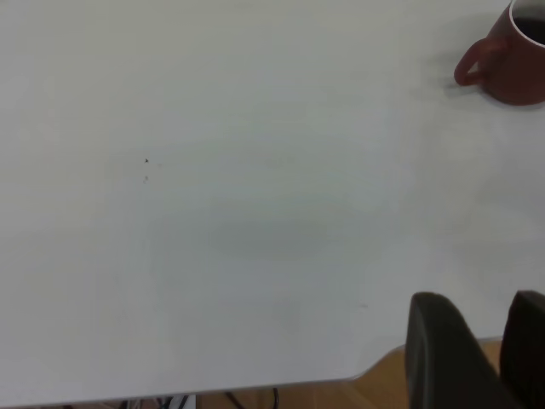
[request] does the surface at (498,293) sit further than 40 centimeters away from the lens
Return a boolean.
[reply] True
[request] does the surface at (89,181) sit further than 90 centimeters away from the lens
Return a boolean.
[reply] False
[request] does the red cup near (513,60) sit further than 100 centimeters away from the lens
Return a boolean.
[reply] False
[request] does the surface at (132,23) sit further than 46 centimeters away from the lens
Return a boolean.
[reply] True
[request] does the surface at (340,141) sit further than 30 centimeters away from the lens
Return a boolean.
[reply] True
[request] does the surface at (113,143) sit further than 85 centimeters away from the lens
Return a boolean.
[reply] False
